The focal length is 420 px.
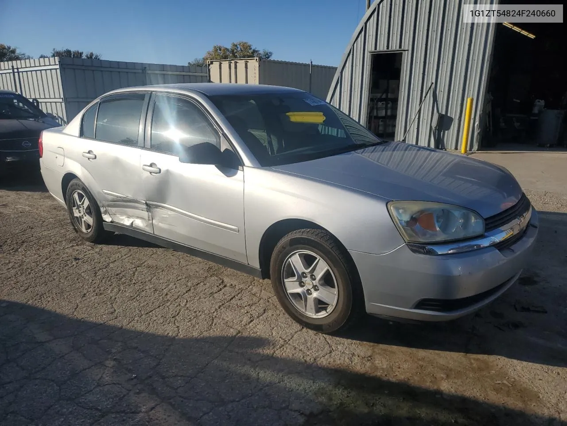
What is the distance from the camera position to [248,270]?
330 centimetres

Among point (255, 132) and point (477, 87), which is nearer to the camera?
point (255, 132)

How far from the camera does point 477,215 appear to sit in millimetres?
2578

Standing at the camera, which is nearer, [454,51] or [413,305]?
[413,305]

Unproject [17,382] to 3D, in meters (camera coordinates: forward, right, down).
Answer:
(2.55, -1.60, 1.01)

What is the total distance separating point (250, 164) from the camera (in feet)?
10.3

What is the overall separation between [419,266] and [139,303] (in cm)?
225

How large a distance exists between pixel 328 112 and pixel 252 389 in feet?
8.88

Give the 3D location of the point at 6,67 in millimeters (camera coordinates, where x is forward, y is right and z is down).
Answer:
(15359, -10010, -5250)

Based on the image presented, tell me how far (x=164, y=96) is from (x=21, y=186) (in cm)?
547

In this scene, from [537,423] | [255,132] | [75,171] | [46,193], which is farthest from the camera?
[46,193]

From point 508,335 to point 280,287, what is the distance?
5.28ft

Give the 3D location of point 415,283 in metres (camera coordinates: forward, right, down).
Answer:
(2.46, 0.77, 0.41)

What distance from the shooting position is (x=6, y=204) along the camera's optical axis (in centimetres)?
648

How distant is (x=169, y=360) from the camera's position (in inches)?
108

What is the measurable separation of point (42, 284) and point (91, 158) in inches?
52.2

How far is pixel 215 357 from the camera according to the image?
9.04ft

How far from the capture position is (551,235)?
4.70 metres

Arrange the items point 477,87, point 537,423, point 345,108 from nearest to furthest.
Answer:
point 537,423 < point 477,87 < point 345,108

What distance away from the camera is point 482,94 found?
959cm

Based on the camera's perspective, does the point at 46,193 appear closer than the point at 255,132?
No

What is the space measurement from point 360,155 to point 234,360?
5.98 feet

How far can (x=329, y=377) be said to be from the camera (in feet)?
8.34
